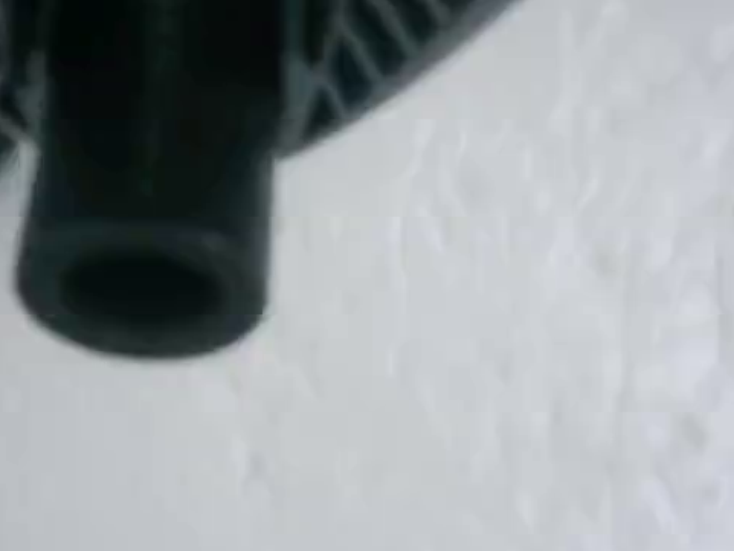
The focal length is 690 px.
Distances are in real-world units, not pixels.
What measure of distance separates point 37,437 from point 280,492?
0.285 feet

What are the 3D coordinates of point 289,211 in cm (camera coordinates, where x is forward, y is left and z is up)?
(21.7, 2.5, 2.0)

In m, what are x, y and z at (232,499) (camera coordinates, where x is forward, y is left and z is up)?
(0.248, 0.048, -0.080)

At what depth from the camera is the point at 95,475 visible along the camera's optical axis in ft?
0.793

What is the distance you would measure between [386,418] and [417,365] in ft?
0.073

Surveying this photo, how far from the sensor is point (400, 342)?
0.233m

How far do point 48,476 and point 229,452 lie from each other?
0.215 feet

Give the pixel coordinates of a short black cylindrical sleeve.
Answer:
[142,251]

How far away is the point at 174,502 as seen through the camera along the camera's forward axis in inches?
9.72

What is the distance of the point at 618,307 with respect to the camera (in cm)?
23.5

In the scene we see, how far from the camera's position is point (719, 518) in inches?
10.30

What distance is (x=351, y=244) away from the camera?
22.2 centimetres

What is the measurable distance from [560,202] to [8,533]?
226mm

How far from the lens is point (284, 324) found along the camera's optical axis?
0.750 ft

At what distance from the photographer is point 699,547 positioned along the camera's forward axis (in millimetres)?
264

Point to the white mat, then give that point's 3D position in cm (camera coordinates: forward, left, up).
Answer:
(568, 359), at (23.9, -6.7, -2.8)
